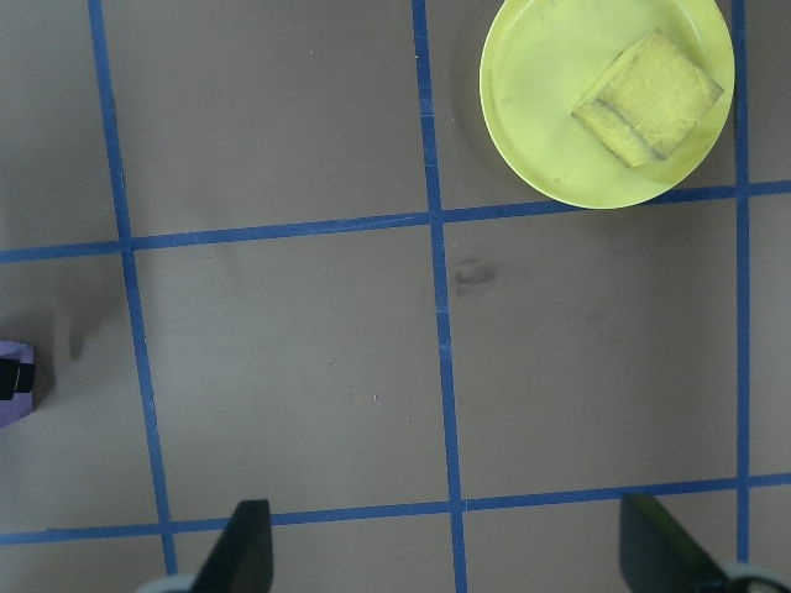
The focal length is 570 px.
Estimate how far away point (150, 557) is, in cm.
47.9
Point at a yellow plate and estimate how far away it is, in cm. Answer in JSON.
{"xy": [548, 50], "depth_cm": 42.0}
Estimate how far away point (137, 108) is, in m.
0.430
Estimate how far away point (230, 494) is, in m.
0.471
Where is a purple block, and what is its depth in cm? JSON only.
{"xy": [17, 408], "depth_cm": 44.4}
